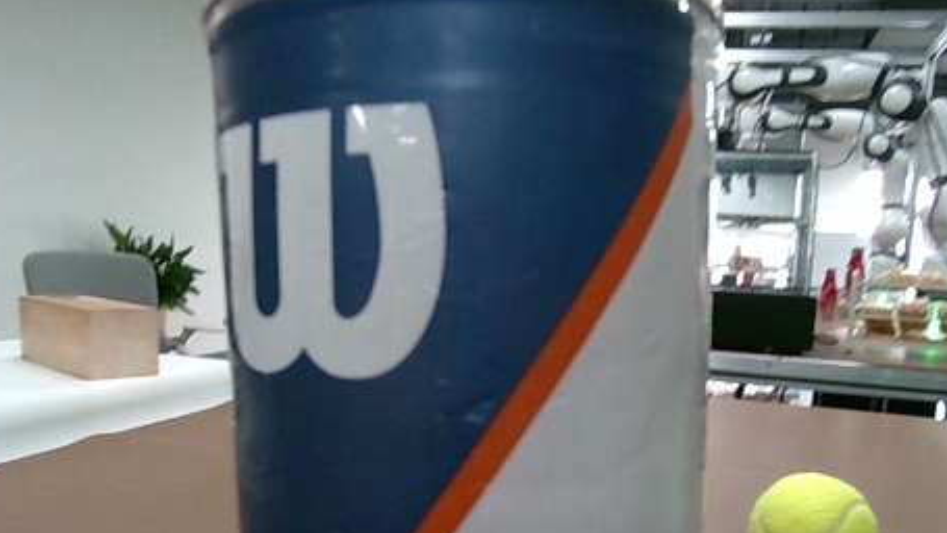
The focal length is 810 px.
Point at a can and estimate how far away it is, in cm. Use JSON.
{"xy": [467, 402], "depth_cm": 8.9}
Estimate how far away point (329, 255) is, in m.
0.088
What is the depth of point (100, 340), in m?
1.049
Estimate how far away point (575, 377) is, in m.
0.091
